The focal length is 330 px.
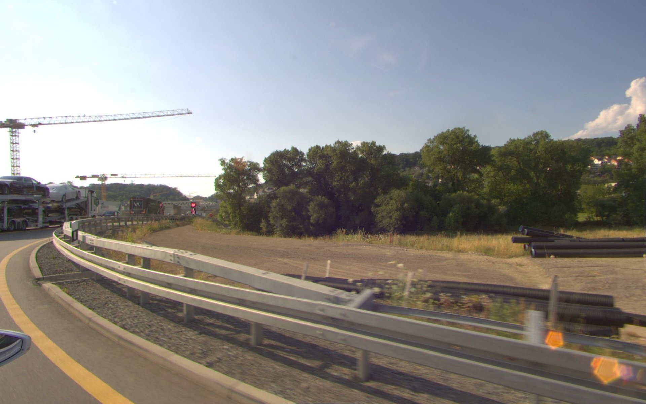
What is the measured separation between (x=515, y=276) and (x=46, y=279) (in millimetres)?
13772

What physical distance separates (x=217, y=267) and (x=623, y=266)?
1490 centimetres

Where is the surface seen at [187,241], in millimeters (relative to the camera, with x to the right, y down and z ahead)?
(-9023, 2116, 21875)

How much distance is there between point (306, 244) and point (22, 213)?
21.6 m

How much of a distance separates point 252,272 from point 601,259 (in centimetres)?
1436

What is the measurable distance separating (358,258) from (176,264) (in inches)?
434

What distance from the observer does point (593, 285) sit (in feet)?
31.6

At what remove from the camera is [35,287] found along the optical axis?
6554 mm

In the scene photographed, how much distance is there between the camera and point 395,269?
41.1 feet

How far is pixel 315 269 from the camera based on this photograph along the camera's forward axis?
12235mm

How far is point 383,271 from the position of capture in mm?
12260

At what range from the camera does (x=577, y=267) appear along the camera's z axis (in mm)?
12347

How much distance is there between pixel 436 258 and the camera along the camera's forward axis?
1575cm

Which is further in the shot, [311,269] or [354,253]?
[354,253]

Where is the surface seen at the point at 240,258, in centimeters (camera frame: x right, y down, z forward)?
(-368, 216, 1467)

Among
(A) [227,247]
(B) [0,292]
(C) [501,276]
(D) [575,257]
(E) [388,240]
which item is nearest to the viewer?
(B) [0,292]

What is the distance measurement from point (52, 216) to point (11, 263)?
1009 inches

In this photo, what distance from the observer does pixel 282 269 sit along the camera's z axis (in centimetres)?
1216

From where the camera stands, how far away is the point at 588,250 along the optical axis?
1431 centimetres

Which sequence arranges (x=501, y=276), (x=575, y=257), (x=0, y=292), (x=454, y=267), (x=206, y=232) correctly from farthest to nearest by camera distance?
(x=206, y=232) → (x=575, y=257) → (x=454, y=267) → (x=501, y=276) → (x=0, y=292)

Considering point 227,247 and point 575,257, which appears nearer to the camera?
point 575,257

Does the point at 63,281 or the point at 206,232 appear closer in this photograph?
the point at 63,281

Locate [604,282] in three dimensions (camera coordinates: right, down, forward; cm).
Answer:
(818, 209, 962)
